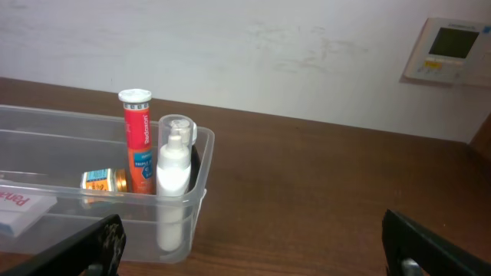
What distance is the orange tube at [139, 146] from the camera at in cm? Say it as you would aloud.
Twenty-nine centimetres.

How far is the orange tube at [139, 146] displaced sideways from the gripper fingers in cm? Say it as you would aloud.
Left twelve centimetres.

